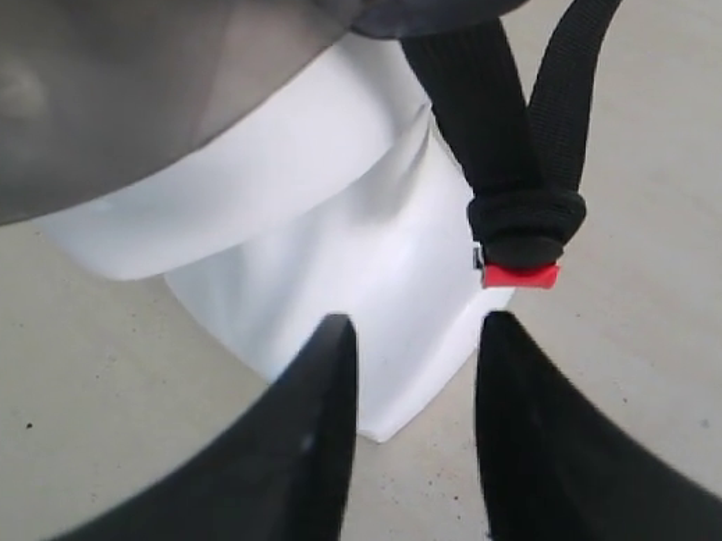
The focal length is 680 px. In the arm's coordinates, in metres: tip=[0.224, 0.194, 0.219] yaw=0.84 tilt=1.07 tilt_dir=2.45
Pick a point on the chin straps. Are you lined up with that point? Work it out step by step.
Chin straps: at (495, 110)
Spot straight below the gripper: below the picture
Gap right in the picture ≈ 0.018 m
Gap up in the picture ≈ 0.064 m
Picture right, in the arm's axes = (cos(yaw), sin(yaw)) = (cos(0.84), sin(0.84)) = (0.667, 0.745)
Picture up, in the arm's axes = (-sin(yaw), cos(yaw)) = (-0.745, 0.667)
Move = gap right × picture right + gap up × picture up = 0.018 × (0.667, 0.745) + 0.064 × (-0.745, 0.667) = (-0.036, 0.056) m
New position = tip + move = (0.224, 0.194) + (-0.036, 0.056) = (0.188, 0.250) m
Length of the move = √((-0.036)² + 0.056²) = 0.067 m
Lined up (within 0.02 m)? 0.067 ≥ 0.02, so no
